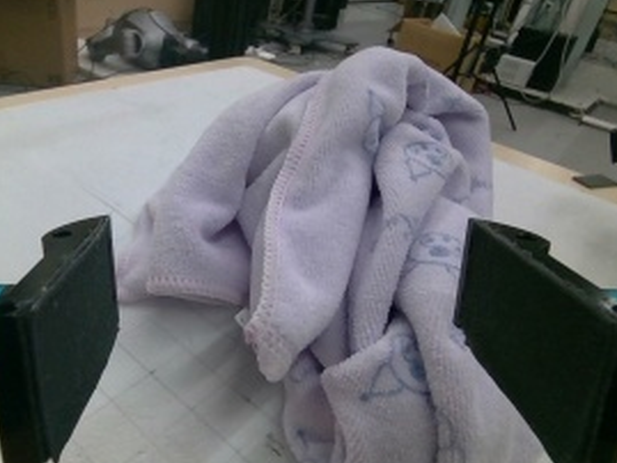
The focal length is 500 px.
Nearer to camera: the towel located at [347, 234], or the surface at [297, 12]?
towel located at [347, 234]

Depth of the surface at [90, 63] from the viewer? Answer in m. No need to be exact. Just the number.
2.3

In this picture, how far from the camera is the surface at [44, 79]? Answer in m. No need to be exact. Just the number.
2.0

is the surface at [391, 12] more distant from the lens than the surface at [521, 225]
yep

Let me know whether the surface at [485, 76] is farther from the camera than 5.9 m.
nope

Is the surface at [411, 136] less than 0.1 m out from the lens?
nope

